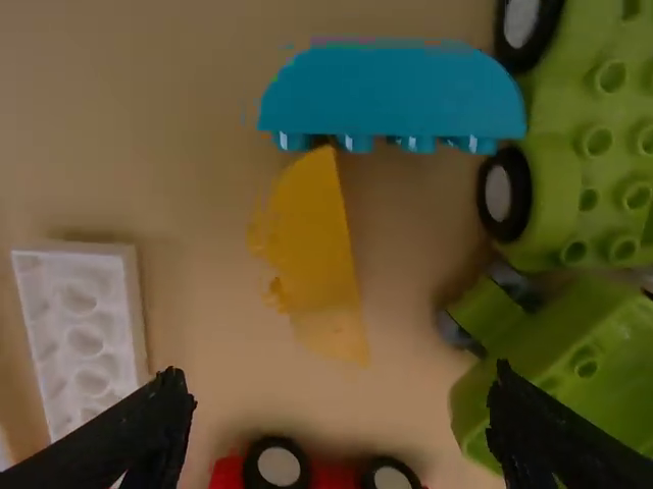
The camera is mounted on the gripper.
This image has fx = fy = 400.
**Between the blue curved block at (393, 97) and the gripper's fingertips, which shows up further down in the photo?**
the gripper's fingertips

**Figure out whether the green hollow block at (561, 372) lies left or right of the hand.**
right

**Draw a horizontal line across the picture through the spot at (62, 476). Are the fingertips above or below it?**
above

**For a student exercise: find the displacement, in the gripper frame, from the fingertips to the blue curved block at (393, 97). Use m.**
0.014 right, 0.063 up, 0.032 forward

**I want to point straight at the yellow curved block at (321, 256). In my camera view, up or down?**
up

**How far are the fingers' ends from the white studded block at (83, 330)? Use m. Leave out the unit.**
0.097

